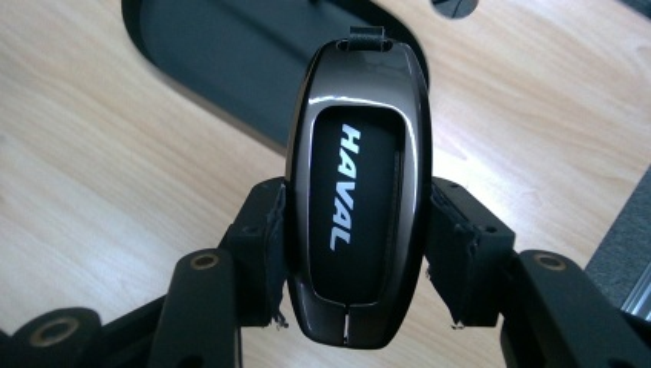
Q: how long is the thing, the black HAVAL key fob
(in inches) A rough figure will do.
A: Around 4 inches, longest side.
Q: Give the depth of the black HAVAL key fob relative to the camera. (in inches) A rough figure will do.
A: I'd say 4 inches.
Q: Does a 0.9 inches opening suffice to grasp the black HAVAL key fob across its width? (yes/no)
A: no
